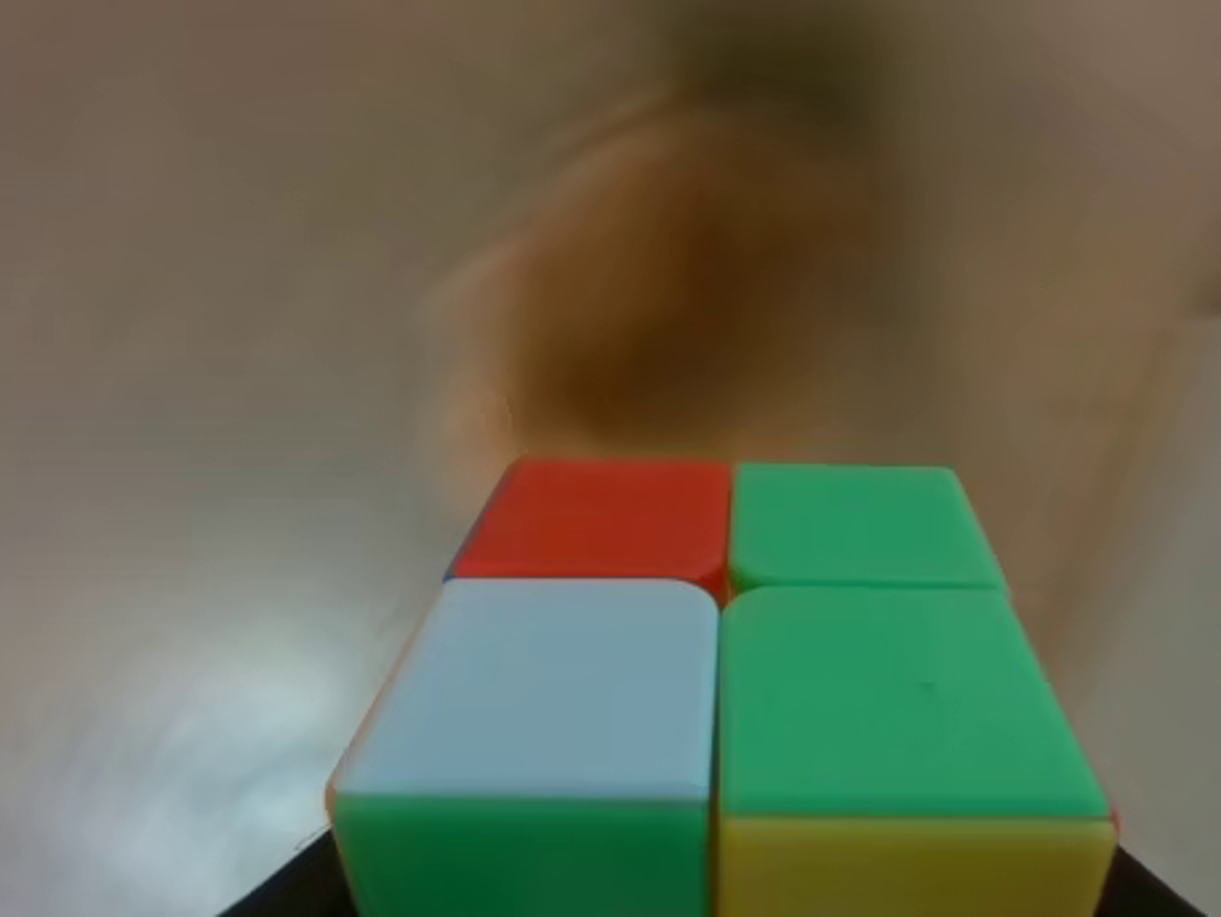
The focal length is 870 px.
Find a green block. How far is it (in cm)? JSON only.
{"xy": [891, 710], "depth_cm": 6.1}
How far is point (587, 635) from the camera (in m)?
0.07
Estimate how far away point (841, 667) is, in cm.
6.6
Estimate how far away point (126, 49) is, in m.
0.24
